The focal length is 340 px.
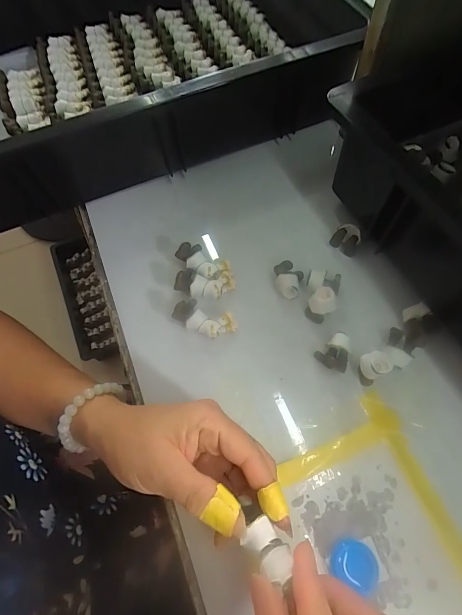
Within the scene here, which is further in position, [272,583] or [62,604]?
[62,604]

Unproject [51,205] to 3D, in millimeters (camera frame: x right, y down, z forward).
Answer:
(-173, -98, 332)

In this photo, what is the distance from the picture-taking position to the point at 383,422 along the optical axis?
0.846ft

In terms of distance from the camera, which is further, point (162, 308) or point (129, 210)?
point (129, 210)

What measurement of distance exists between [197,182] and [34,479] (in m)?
0.309

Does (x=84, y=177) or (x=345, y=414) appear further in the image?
(x=84, y=177)

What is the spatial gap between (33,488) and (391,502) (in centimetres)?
25.2

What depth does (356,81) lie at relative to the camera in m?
0.269

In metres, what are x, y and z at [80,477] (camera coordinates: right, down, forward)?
(-0.138, 0.156, 0.315)

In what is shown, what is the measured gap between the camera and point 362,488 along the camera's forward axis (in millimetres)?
240

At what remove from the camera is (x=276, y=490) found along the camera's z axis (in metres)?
0.187

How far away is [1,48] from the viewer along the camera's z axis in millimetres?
508

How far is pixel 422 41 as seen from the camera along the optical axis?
0.885 ft

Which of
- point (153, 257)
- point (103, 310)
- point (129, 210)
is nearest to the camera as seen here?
point (153, 257)

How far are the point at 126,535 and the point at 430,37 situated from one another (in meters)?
0.487

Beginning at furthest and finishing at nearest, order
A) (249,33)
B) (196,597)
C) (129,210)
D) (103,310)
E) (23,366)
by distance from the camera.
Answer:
(103,310) > (249,33) > (129,210) > (23,366) > (196,597)

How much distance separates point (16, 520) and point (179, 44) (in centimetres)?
51.4

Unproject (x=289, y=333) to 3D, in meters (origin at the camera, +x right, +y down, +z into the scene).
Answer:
(0.050, 0.023, 0.296)

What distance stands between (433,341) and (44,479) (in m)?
0.322

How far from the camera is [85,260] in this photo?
1288mm

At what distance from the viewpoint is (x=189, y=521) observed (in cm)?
24.0

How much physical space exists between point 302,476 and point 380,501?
0.179 feet

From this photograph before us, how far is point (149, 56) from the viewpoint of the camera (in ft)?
1.442
